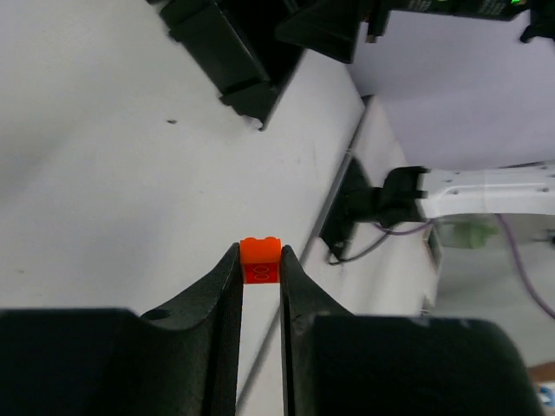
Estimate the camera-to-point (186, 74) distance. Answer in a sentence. Looking through the camera, point (186, 74) is about 0.384 m away.
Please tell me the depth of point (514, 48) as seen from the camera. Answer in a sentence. The distance between the lens and point (514, 48) is 0.580 m.
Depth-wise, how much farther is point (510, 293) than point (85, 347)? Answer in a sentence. Point (510, 293) sits deeper in the scene than point (85, 347), by 1.195 m.
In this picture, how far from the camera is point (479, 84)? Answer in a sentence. The distance between the lens and point (479, 84) is 0.648 m.
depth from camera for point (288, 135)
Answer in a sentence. Seen from the camera, point (288, 135) lies at a depth of 0.518 m.
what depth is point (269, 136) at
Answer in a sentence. Along the camera's viewing axis, point (269, 136) is 0.485 m out.
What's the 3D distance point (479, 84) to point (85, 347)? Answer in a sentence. The estimated distance from point (85, 347) to point (479, 84) is 0.782 m.
